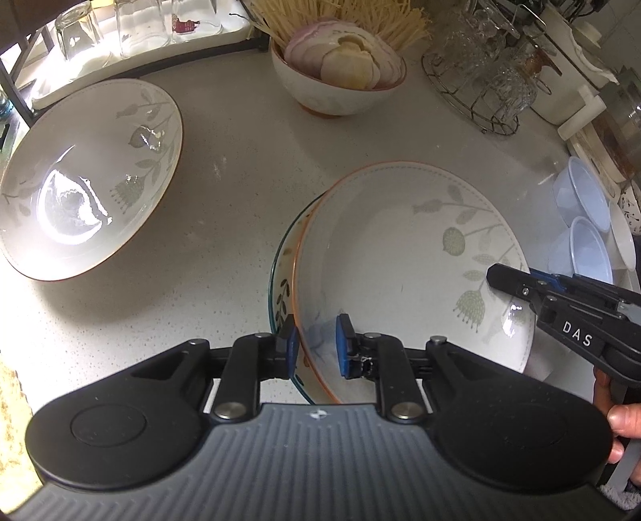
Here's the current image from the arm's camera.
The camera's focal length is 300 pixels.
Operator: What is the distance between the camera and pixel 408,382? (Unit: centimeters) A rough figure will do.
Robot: approx. 7 centimeters
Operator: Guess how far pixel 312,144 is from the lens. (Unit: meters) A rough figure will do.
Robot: approx. 0.27 meters
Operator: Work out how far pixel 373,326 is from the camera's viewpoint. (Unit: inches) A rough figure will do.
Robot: approx. 8 inches
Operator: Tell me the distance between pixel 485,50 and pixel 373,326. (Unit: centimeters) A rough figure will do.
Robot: approx. 35 centimeters
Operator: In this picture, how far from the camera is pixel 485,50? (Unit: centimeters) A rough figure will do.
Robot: approx. 26 centimeters
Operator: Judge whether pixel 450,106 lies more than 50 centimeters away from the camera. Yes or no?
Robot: no
